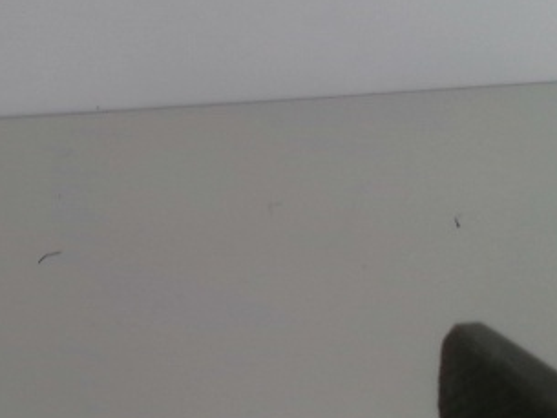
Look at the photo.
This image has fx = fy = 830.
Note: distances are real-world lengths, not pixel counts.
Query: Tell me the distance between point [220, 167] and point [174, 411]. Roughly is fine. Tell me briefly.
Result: ~21 cm
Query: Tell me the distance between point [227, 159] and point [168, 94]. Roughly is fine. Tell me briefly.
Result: ~7 cm
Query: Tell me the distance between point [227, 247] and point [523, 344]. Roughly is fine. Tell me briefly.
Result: ~18 cm
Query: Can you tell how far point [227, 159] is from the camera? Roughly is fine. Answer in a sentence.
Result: I'd say 60 cm.
